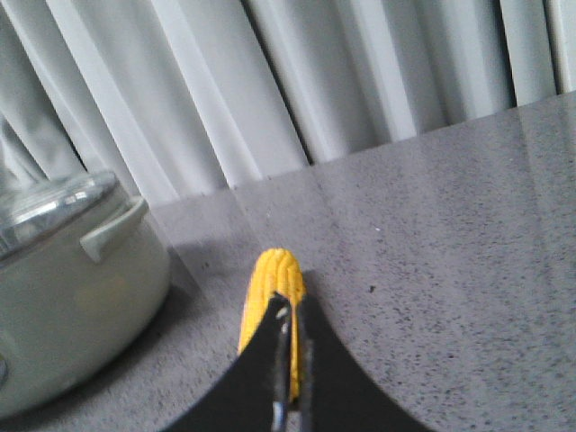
Operator: A pointer held at the pot handle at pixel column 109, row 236 should indicate the corn. Which way in the image does it aim horizontally, right or left?
Robot: right
Operator: Is the pot handle closer to the left or right edge of the photo?
Robot: left
